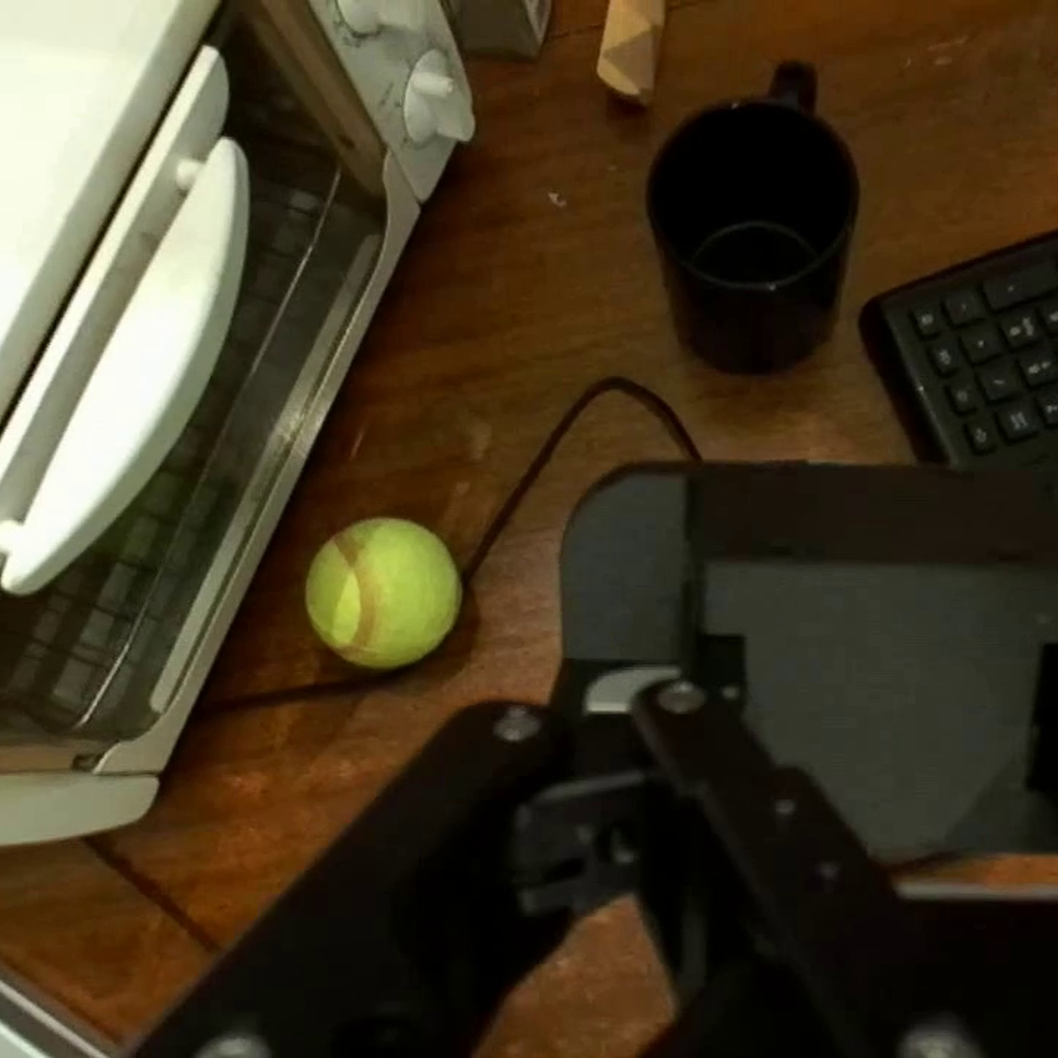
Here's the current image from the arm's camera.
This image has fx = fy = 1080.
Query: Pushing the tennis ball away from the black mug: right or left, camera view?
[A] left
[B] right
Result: [A] left
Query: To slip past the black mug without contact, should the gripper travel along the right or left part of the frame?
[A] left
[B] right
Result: [A] left
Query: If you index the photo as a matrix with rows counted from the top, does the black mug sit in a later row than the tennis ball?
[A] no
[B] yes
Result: [A] no
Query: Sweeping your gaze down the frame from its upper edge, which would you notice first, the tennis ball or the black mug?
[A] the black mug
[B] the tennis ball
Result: [A] the black mug
